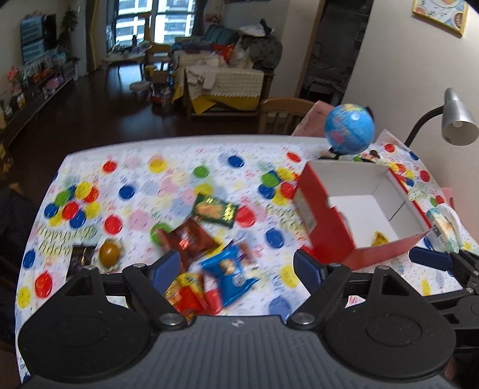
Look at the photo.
**Question:** Tell me the coordinates of the round golden sweet in the camera's frame of reference, where the axes are x right, y up, z forward, in cm.
**Answer:** [-21.0, -9.1, 31.9]

